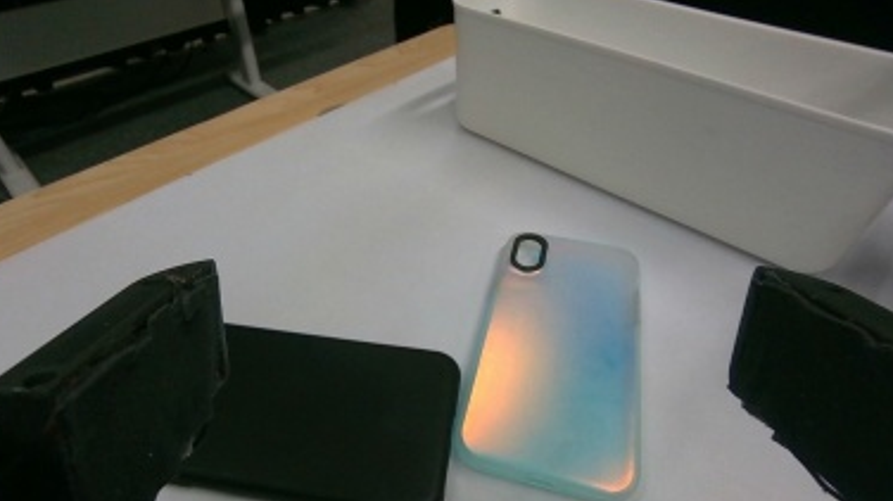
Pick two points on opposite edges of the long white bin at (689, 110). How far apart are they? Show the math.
True size ≈ 13.2 cm
Opposite edges: (661, 215), (707, 13)
Size in pixels = √((707 − 661)² + (215 − 13)²) = 207 px
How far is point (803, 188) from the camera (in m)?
0.257
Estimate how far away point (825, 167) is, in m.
0.245
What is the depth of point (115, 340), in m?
0.063
